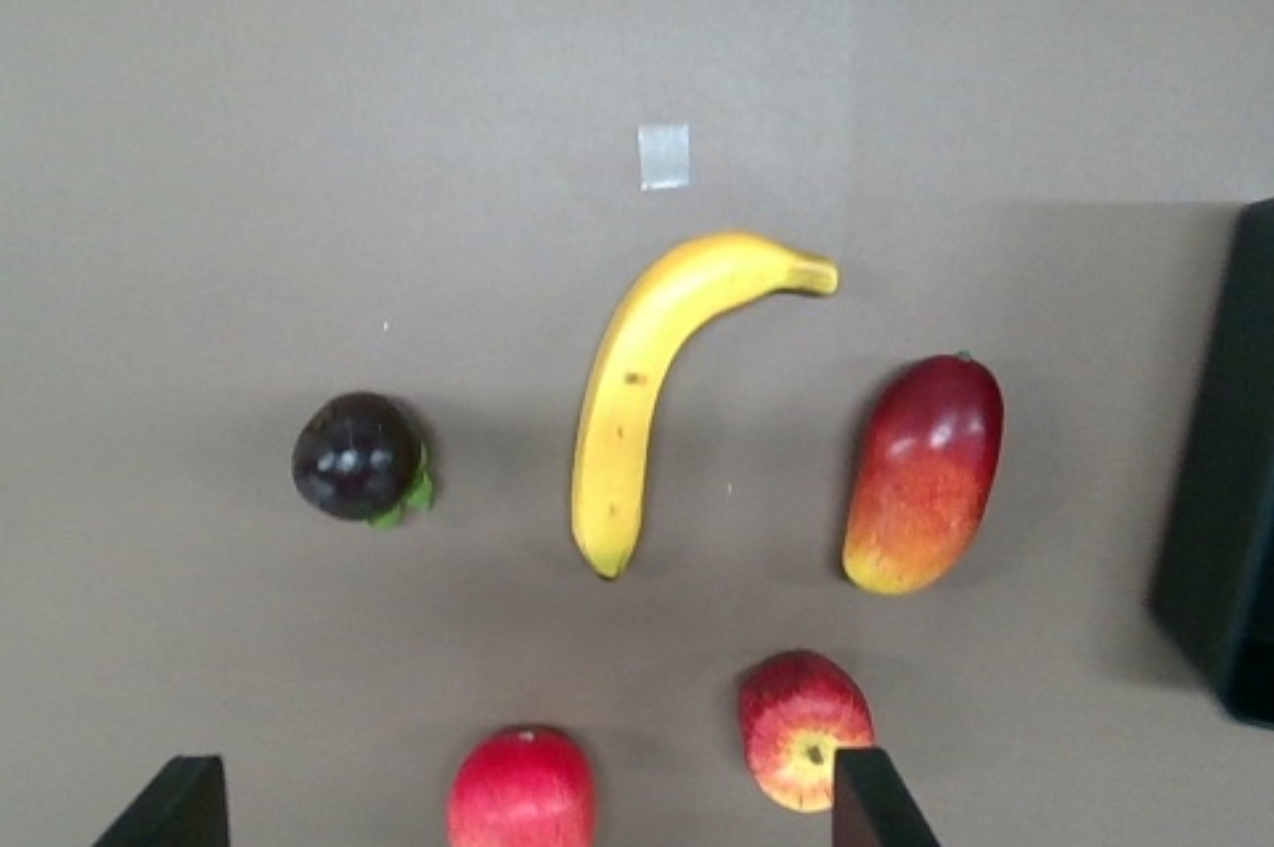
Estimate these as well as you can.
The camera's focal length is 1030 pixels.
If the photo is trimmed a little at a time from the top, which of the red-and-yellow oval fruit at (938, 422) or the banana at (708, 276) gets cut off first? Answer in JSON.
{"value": "the banana"}

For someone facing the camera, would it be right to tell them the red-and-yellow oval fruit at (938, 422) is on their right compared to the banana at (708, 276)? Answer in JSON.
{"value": "no"}

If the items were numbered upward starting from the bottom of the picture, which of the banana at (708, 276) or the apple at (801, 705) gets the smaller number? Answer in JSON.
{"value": "the apple"}

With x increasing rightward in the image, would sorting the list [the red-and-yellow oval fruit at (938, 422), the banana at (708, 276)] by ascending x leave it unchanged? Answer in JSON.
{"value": "no"}

